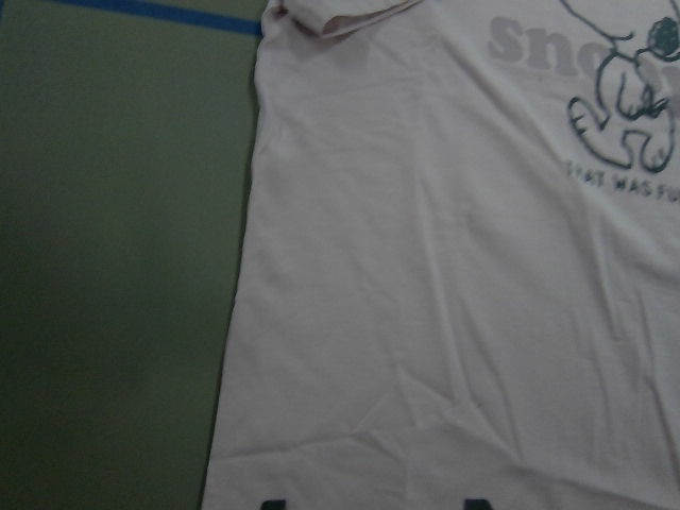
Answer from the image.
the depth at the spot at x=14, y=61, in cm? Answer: 25.3 centimeters
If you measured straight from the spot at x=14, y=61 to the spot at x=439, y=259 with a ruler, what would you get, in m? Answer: 0.250 meters
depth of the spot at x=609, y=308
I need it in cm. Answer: 30.7 centimeters
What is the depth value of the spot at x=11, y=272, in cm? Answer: 24.2 centimeters
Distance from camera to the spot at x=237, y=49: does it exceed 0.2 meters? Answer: Yes
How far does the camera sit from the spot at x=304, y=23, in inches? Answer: 11.4 inches
